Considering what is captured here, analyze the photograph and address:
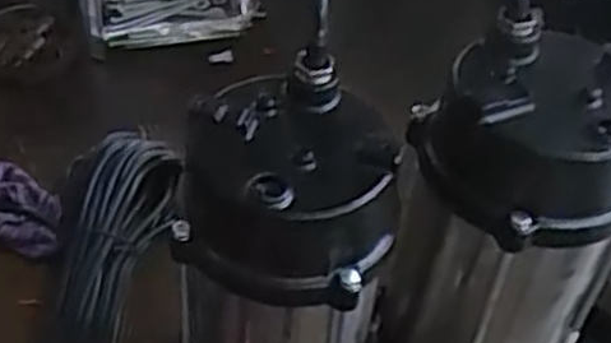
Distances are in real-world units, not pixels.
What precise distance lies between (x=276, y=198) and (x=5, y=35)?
24.43 inches

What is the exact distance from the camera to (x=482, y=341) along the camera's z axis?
24.12 inches

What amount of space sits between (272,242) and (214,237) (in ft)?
0.11

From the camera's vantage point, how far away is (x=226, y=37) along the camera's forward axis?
1.00m

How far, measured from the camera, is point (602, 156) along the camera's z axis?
50.7 centimetres

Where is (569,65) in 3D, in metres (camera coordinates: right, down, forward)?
(0.150, -0.062, 0.552)

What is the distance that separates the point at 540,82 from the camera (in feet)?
1.80

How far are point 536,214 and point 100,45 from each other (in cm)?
57.9

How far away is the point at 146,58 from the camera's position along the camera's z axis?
3.250 feet

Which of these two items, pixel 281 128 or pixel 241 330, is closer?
pixel 281 128

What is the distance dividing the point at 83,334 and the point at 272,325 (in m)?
0.14

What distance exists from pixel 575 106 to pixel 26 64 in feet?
1.96

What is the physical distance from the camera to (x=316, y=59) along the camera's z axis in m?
0.50

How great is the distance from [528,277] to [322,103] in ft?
0.56

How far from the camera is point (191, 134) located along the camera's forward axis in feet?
1.64

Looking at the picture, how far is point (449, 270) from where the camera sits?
619 mm

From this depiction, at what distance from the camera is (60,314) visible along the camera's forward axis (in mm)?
681

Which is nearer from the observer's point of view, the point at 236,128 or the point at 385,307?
the point at 236,128

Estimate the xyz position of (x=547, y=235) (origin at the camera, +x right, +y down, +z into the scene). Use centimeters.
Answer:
(13.1, 3.4, 53.0)

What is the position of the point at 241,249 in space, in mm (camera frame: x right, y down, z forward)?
(-35, 42, 493)

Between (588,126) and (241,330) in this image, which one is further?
(241,330)
